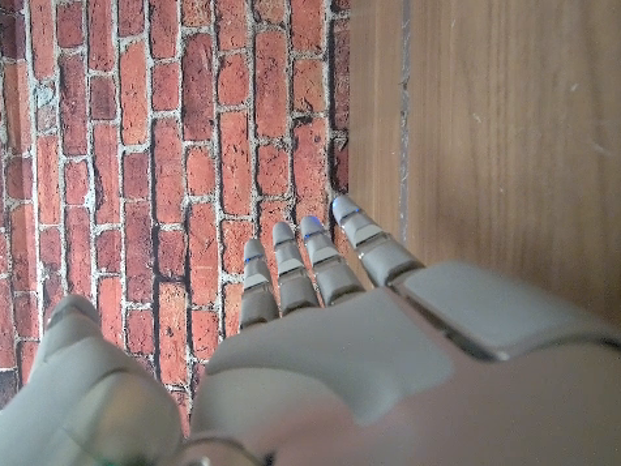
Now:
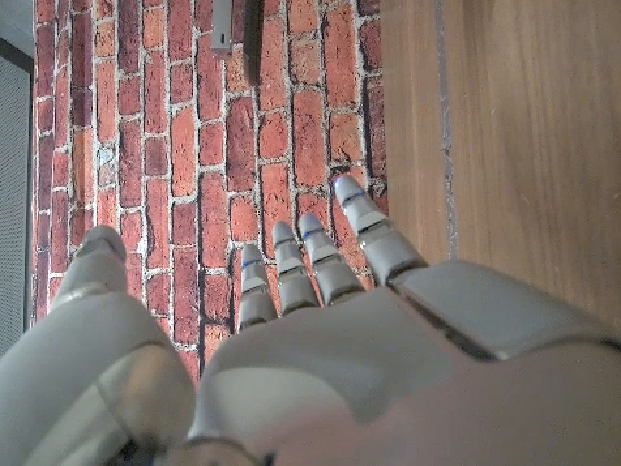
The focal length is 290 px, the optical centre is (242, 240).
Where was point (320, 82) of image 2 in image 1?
[284, 22]
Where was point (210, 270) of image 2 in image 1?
[165, 226]
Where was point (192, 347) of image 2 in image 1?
[146, 306]
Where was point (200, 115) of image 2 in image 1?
[152, 52]
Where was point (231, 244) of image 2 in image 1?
[187, 199]
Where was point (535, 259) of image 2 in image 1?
[481, 183]
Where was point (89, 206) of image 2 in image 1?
[27, 154]
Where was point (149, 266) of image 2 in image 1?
[98, 222]
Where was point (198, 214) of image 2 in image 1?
[152, 165]
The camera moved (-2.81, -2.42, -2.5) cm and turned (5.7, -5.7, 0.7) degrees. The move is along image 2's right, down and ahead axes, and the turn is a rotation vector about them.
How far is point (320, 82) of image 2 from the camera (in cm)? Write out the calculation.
Match in image 1: (284, 22)
Lens distortion: small, but non-square pixels can throw off triangulation
Depth by eye ≈ 57.6 cm
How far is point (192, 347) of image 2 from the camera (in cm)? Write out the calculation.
Match in image 1: (146, 306)
Lens distortion: small, but non-square pixels can throw off triangulation
Depth by eye ≈ 60.8 cm
